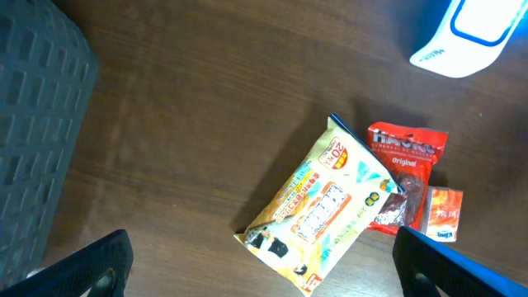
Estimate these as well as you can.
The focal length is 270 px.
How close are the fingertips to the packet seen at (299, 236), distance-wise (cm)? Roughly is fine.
about 27 cm
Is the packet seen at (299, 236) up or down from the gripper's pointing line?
down
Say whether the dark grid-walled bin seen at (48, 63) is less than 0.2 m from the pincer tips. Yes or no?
no
